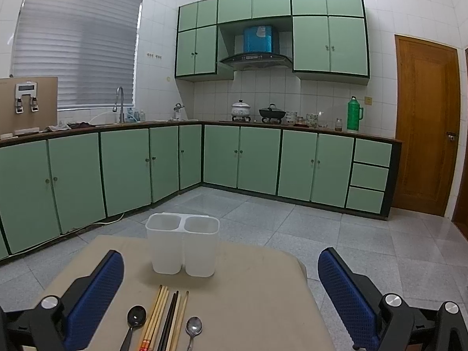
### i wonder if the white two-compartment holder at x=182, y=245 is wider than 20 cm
no

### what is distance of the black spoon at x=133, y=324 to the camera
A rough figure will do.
Depth: 35 cm.

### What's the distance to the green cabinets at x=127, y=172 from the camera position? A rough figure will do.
I'd say 189 cm.

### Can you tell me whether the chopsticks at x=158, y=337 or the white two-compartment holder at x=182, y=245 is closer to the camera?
The chopsticks is nearer.

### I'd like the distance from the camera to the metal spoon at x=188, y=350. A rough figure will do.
Depth: 31 cm.

